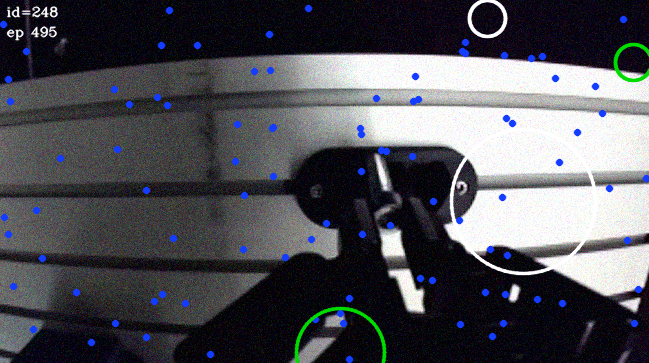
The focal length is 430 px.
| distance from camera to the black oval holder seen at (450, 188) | 23 cm. |
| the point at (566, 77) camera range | 23 cm. |
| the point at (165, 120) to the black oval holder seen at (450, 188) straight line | 16 cm. |
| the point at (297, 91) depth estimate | 24 cm. |
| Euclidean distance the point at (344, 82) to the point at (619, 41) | 19 cm. |
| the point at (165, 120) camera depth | 23 cm. |
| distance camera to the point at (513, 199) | 25 cm. |
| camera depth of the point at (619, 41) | 23 cm. |
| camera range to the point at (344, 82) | 23 cm. |
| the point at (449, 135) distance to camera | 24 cm. |
